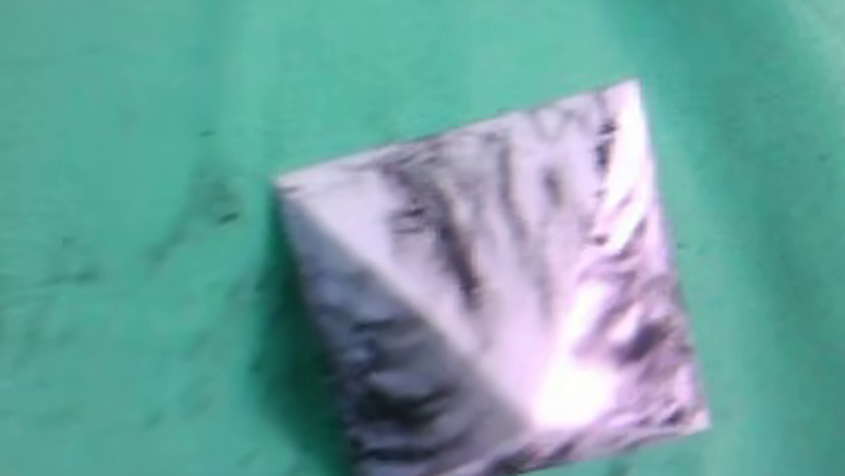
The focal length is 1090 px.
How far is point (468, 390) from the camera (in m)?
0.180
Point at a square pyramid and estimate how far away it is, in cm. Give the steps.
Position in the image: (488, 265)
Endpoints: (322, 344), (671, 254)
Span in pixels = √((671 − 322)² + (344 − 254)²) = 360 px
Actual span ≈ 5.9 cm
Distance = focal length × actual span ÷ span in pixels = 1090 × 5.9 ÷ 360 = 17.9 cm
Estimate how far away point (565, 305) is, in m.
0.179
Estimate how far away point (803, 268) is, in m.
0.185
